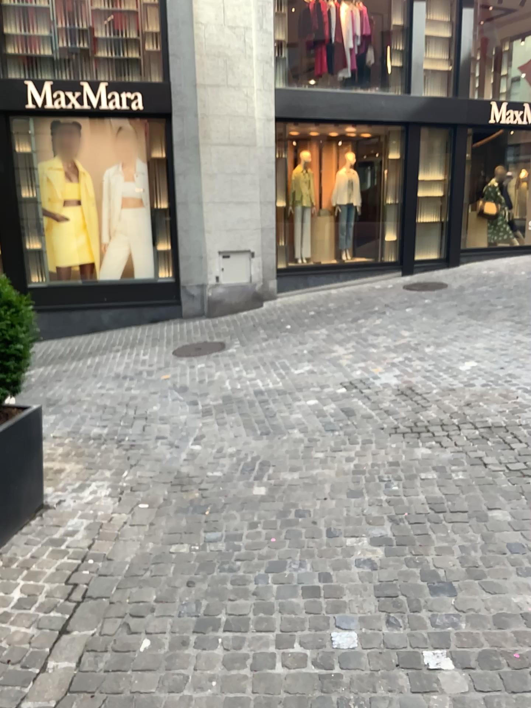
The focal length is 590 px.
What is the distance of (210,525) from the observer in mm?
3098

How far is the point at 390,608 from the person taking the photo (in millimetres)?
2281

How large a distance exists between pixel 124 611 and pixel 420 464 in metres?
1.98

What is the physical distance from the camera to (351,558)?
2.66m

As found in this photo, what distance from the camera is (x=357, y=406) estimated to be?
16.0ft

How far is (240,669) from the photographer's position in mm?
2045

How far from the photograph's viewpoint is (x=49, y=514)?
3.23 meters

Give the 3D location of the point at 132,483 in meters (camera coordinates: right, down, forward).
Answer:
(-0.82, 0.86, 3.69)

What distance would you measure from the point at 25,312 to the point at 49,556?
1.20 metres

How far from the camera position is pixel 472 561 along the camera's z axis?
2.56 meters

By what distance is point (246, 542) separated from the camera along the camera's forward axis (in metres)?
2.89

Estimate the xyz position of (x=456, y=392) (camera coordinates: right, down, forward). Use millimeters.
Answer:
(1594, 386, 4906)

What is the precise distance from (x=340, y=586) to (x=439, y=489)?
1065 millimetres

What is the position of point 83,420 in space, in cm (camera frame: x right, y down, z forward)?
(-149, 61, 484)

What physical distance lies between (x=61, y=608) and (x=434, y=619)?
59.1 inches

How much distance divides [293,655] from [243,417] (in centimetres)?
285

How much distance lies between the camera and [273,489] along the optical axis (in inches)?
137
